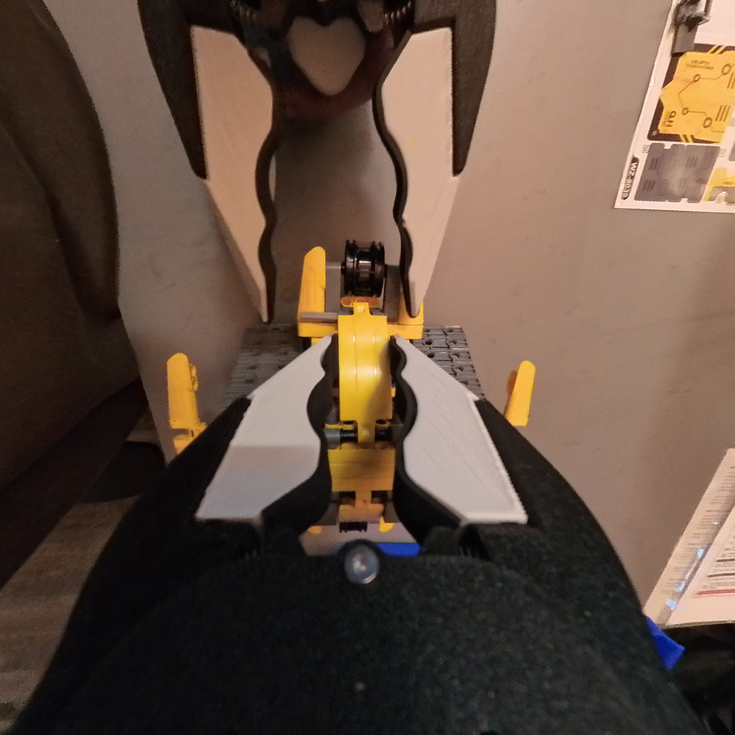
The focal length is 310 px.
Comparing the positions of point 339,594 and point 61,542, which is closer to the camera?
point 339,594

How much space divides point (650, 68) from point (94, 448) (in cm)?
44.0

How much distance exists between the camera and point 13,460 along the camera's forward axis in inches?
5.78

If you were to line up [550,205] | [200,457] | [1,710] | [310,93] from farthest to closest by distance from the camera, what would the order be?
[1,710] → [550,205] → [310,93] → [200,457]

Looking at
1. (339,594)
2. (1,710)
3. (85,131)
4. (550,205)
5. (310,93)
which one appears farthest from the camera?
(1,710)

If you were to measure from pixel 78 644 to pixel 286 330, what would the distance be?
6.80 inches

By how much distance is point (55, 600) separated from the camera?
1342mm

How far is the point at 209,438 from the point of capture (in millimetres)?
81

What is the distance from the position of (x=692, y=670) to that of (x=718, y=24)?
2.81 m

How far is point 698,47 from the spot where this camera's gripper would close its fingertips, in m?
0.28

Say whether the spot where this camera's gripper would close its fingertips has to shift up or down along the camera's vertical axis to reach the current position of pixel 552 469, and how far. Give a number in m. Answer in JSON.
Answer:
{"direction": "down", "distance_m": 0.039}

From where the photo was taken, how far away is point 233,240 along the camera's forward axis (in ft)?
0.42

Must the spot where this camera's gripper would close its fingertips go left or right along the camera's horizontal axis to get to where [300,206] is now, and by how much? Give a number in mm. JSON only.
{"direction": "left", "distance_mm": 47}

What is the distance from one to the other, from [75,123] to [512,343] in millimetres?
325

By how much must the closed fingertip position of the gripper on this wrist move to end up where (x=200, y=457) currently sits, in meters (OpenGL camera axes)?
(-0.041, -0.036, 0.077)

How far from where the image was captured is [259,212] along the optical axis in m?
0.12

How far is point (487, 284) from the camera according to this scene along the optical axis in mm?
241

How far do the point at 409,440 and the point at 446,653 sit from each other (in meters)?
0.04

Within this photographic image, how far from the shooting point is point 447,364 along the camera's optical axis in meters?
0.18

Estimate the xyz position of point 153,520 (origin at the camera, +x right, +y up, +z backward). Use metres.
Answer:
(-0.043, -0.031, -0.062)

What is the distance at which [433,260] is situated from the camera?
142 millimetres

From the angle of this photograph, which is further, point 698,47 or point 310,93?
point 698,47

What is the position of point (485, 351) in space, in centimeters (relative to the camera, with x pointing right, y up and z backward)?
(10.0, 1.3, -26.1)

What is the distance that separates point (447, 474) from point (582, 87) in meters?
0.27

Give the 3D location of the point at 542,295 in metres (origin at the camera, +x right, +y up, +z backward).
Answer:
(0.140, 0.057, -0.247)

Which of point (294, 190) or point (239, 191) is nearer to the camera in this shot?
point (239, 191)

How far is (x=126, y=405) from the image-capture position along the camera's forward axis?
239 mm
